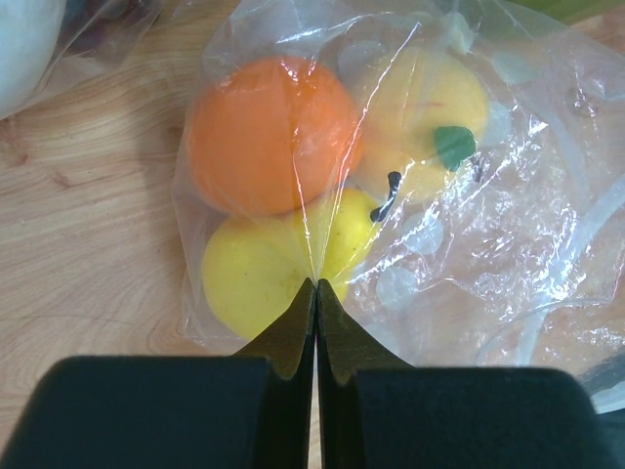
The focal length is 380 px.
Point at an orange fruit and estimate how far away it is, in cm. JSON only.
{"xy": [274, 136], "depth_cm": 14.9}
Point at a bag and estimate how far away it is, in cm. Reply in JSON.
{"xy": [417, 155], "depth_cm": 18.8}
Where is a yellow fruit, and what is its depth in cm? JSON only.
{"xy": [259, 259], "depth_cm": 16.2}
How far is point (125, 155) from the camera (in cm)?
19.3
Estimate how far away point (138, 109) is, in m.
0.194
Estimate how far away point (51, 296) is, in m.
0.185
